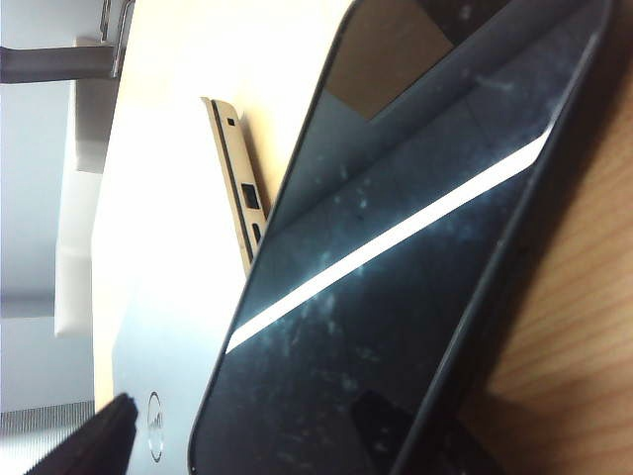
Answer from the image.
Does the black phone appear on the left or right relative to the tool tip? Tell me briefly.
Right!
depth from camera for the black phone
Measure in millimetres. A rough figure will do. Tell me briefly.
Maybe 97 mm.
vertical offset, wrist-cam image, gripper line to the black phone
Measure in millimetres. A rough figure will do. Tell me briefly.
Estimate: 45 mm up.
